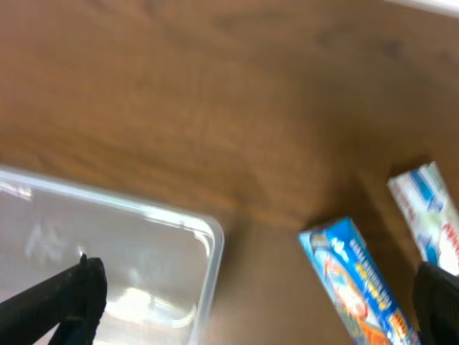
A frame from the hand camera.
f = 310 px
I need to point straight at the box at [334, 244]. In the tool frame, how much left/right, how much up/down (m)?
0.063 m right, then 0.093 m down
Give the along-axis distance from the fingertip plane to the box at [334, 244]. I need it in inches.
5.5 in
